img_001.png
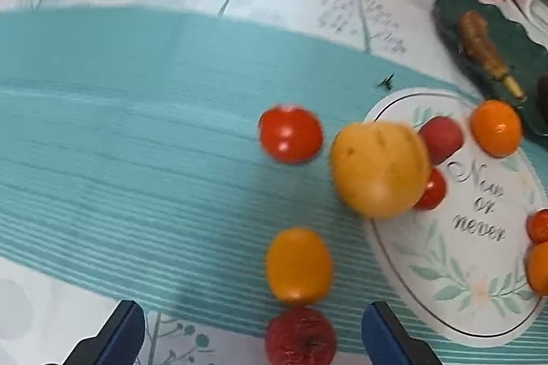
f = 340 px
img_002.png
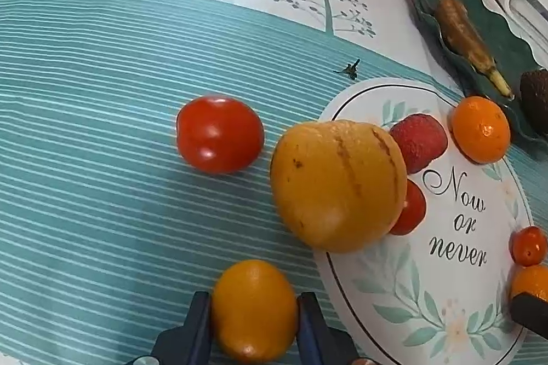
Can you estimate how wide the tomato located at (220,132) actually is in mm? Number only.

36

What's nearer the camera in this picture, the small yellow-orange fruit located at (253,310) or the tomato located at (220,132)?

small yellow-orange fruit

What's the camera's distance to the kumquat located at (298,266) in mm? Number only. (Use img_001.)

147

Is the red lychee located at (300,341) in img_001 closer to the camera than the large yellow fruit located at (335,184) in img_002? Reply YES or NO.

NO.

